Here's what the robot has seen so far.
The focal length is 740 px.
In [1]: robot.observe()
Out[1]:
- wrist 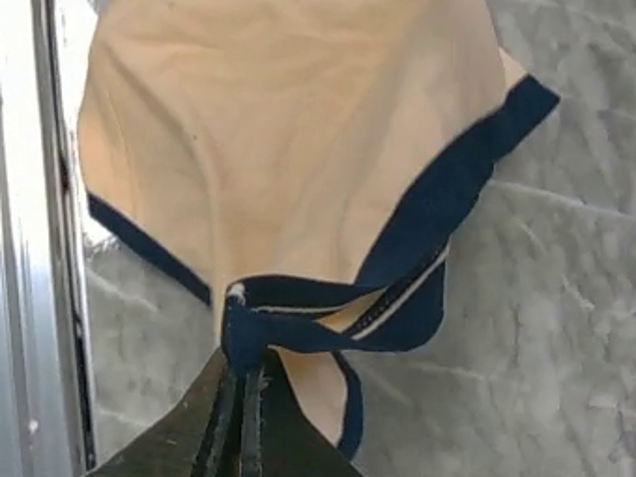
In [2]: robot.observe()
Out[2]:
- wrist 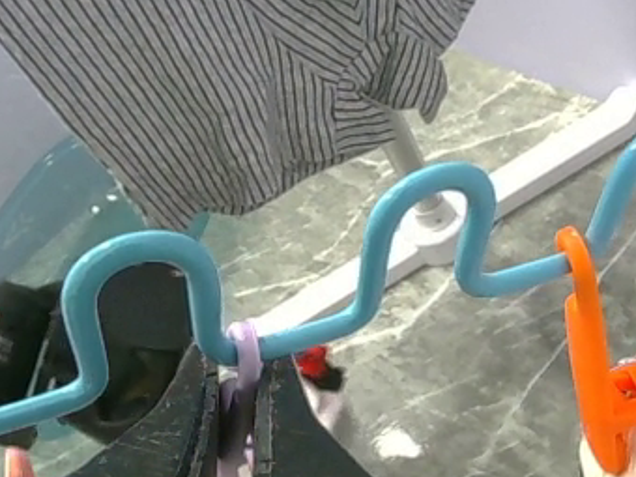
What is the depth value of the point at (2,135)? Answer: 82.8 centimetres.
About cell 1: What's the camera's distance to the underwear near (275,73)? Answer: 27.9 centimetres.
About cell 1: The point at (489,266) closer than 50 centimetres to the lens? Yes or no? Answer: Yes.
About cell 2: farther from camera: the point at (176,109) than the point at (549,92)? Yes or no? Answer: No.
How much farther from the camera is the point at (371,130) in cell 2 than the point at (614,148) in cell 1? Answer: 16.3 centimetres.
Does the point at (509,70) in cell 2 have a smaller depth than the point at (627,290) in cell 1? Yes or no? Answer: No.
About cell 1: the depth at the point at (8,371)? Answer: 26.8 centimetres.
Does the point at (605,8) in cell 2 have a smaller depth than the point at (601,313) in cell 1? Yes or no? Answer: No.
